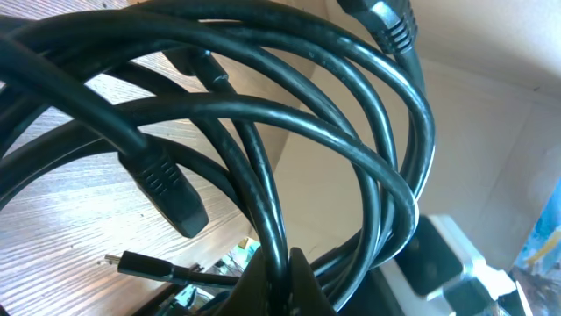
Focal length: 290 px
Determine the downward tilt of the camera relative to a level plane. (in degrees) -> 13°.
